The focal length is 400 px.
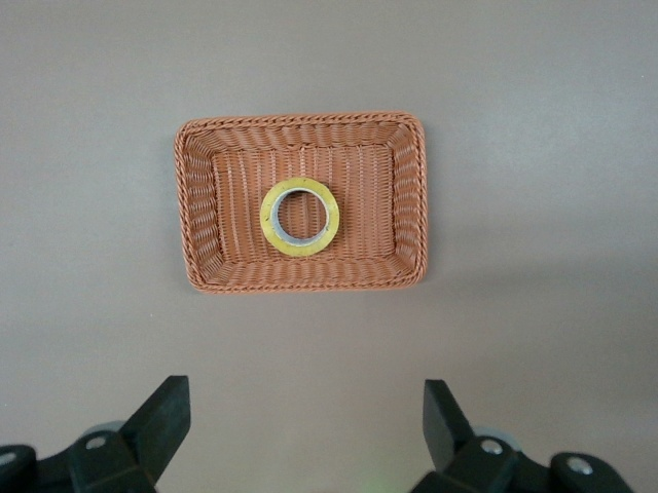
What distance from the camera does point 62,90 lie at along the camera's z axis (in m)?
0.597

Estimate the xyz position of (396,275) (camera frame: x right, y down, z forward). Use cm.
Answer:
(9.3, 3.6, 58.1)

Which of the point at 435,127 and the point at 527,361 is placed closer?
the point at 435,127

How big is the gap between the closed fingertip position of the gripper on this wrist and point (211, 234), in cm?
48.4

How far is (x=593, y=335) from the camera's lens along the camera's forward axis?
2.119 ft

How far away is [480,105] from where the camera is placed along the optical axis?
59.8 cm

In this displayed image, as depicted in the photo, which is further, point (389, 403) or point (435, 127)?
point (389, 403)

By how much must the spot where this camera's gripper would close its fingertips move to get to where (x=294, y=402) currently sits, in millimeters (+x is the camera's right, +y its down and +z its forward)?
(-53, 190, 499)

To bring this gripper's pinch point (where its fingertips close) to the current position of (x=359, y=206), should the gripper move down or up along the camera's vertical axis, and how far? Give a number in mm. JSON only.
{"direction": "up", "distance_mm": 130}

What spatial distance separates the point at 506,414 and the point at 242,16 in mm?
756

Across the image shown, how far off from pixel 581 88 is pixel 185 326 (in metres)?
0.717

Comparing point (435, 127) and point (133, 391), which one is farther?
point (133, 391)

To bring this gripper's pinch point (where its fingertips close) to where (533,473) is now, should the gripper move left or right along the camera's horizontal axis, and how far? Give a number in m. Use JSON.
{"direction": "right", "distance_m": 0.062}

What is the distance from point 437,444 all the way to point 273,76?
1.902 ft

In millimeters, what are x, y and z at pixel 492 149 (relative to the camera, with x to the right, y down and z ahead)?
(246, -155, 607)

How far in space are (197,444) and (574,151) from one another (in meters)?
0.774

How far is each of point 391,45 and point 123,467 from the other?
62.3 cm

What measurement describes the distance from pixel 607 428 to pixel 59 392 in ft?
3.036

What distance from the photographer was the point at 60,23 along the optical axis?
0.584 meters

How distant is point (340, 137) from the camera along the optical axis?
579mm

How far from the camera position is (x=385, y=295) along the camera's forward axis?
63.9 centimetres

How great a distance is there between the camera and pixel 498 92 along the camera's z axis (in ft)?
1.954

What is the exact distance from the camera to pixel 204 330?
648 mm

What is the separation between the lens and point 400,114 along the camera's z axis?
0.538m

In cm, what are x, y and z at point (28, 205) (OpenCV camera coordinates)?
(-47.8, -7.1, 62.1)
